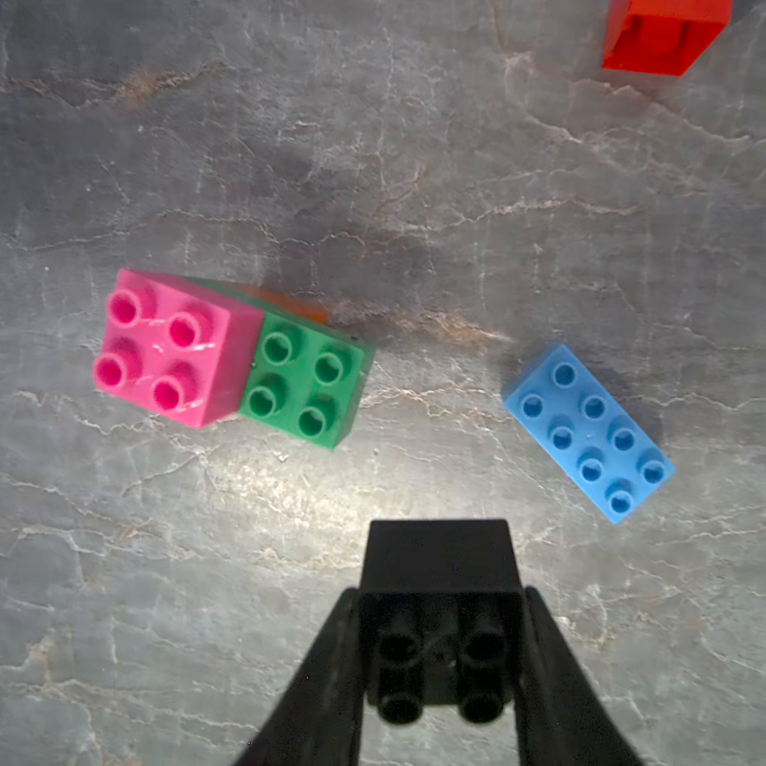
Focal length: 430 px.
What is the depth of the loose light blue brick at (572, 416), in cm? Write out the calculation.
Actual span ≈ 6.7 cm
Edge pixels: (527, 367), (647, 498)
Span in the image = √((647 - 527)² + (498 - 367)²) = 178 px
Distance from the camera = focal length × actual span / span in the image = 430 × 6.7 / 178 = 16.2 cm
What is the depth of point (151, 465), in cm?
19.9
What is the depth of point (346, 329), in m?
0.186
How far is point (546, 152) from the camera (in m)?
0.172
